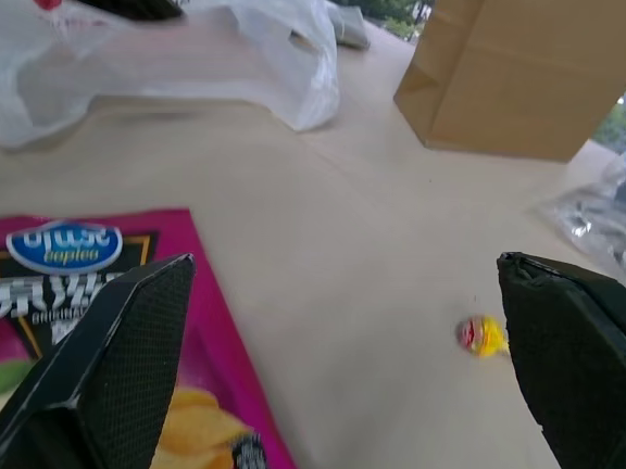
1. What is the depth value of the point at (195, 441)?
16.7 cm
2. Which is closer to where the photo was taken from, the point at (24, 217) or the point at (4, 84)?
the point at (24, 217)
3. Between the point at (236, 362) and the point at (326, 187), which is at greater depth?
the point at (326, 187)
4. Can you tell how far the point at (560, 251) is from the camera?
35.9 cm
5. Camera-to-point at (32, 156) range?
28.3 cm
